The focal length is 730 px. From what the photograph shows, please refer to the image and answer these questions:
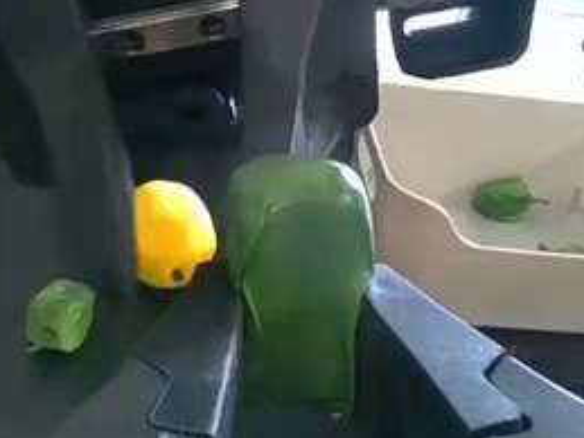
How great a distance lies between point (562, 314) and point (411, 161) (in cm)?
13.7

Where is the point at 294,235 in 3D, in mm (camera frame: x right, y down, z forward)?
(0, 2, 92)

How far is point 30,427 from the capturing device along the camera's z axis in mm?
307

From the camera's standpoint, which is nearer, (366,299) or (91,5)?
(366,299)

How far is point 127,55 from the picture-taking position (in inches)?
6.92

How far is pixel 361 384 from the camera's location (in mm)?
93

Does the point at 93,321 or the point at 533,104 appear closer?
the point at 93,321

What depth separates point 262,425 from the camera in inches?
12.95

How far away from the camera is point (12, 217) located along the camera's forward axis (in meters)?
0.421

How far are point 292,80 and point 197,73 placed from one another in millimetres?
59

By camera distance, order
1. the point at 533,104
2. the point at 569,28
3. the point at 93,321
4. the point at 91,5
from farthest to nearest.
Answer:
1. the point at 569,28
2. the point at 533,104
3. the point at 93,321
4. the point at 91,5

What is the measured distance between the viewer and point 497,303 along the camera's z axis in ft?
1.284

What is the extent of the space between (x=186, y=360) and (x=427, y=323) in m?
0.028

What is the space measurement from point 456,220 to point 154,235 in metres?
0.208

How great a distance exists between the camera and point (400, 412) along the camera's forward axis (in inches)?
3.18

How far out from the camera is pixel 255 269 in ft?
0.303

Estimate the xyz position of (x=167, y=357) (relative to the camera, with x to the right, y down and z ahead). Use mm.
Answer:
(-13, 14, 74)

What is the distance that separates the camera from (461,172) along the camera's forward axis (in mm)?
492

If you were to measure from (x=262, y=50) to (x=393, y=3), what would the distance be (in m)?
0.053

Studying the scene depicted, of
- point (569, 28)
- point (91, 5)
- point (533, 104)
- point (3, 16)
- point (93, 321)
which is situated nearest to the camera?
point (3, 16)

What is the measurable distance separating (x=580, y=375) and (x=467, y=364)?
345 mm

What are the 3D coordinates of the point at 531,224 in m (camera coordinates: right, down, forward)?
(0.155, 0.003, 0.489)
